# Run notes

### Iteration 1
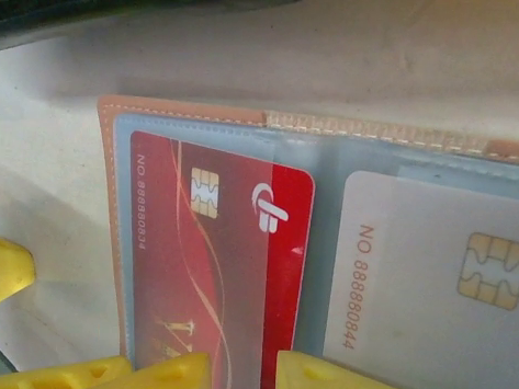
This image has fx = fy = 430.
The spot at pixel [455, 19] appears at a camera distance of 7.3 centimeters.
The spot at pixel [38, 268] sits 19.1 centimeters from the camera.
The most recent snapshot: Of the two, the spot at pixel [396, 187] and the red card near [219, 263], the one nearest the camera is the spot at pixel [396, 187].
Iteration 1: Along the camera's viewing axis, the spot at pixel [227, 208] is 9.8 centimeters out.

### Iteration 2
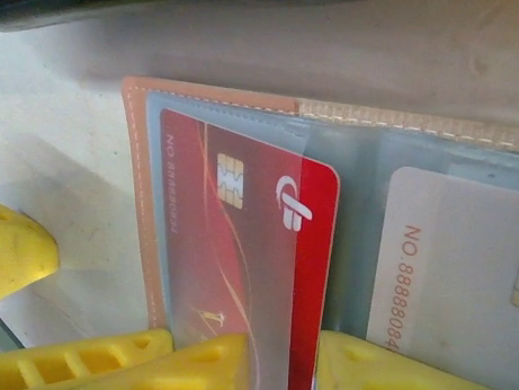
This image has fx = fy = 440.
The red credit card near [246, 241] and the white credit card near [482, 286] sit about 5.1 centimeters from each other.
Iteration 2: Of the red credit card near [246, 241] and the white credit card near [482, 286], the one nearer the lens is the white credit card.

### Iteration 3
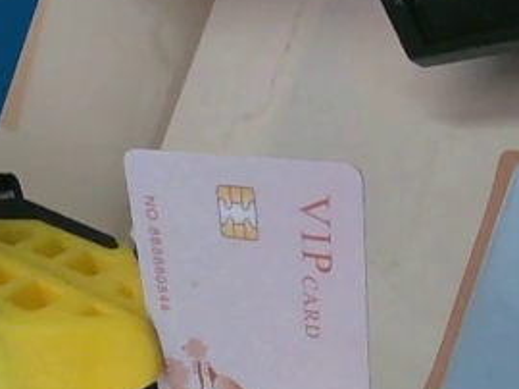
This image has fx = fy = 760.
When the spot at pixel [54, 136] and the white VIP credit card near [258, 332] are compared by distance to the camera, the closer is the white VIP credit card near [258, 332].

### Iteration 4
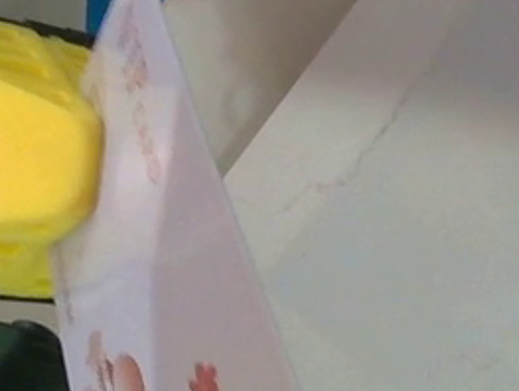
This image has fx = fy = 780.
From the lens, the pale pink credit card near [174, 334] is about 9.3 centimeters away.
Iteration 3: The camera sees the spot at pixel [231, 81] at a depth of 58.9 centimeters.
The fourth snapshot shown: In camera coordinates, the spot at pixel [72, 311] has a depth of 12.7 centimeters.
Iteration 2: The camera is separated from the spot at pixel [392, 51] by 8.1 centimeters.
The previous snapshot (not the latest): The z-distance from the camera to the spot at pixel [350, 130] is 39.9 centimeters.
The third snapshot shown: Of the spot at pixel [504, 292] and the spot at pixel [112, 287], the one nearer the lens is the spot at pixel [112, 287].
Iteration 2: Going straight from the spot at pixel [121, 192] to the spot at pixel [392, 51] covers 10.5 centimeters.
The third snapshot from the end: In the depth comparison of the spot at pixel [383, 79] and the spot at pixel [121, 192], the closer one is the spot at pixel [383, 79].
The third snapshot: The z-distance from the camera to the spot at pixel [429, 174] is 32.4 centimeters.
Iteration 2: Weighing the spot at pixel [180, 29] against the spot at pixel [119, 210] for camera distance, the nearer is the spot at pixel [180, 29].
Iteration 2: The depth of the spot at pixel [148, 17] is 12.4 centimeters.
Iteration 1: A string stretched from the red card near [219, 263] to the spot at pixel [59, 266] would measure 10.6 centimeters.
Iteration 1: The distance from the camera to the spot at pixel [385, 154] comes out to 8.1 centimeters.
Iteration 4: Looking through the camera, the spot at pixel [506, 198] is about 37.4 centimeters away.
